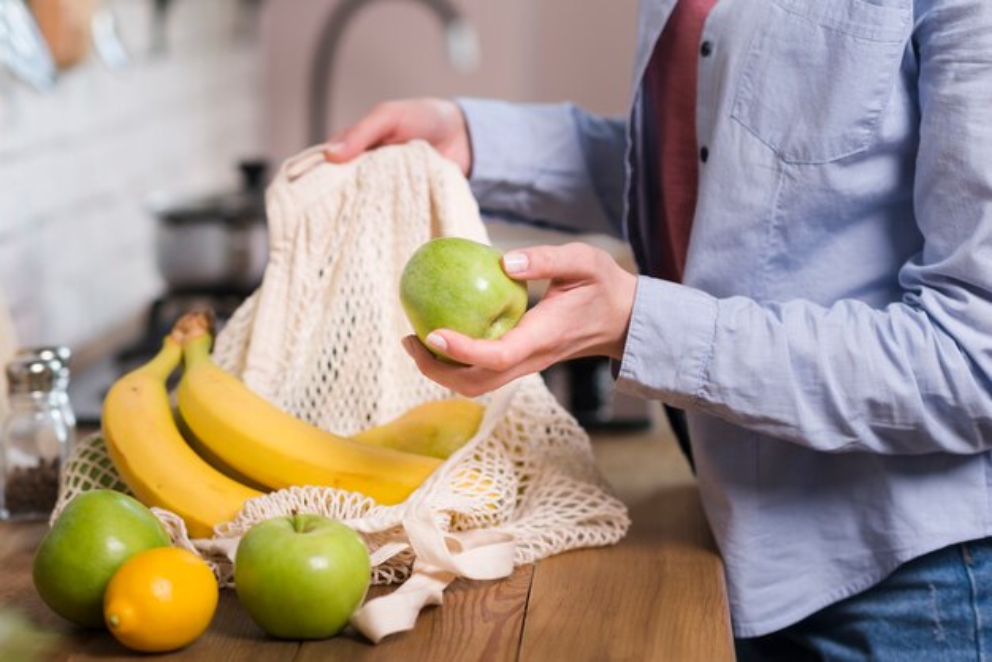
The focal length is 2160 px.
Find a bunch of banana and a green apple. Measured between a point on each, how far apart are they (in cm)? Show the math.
Bunch of banana: at (255, 437), depth ~ 128.3 cm
Green apple: at (91, 551), depth ~ 114.7 cm
Gap in the image plane ~ 9.0 cm
Depth gap = 128.3 - 114.7 = 13.6 cm
Total distance = sqrt(gap in the image plane**2 + depth gap**2) = sqrt(9.0**2 + 13.6**2) = 16.3 cm
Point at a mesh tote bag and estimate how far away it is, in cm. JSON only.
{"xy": [374, 384], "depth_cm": 139.7}
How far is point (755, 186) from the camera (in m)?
1.303
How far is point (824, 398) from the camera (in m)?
1.247
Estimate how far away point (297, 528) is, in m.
1.155
